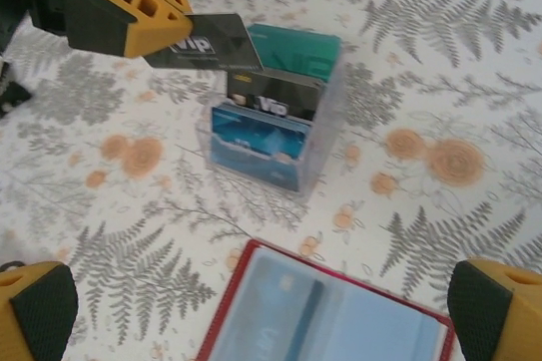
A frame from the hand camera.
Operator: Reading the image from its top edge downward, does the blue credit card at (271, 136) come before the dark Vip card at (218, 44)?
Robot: no
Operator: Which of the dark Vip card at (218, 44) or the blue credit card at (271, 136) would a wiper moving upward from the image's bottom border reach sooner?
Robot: the blue credit card
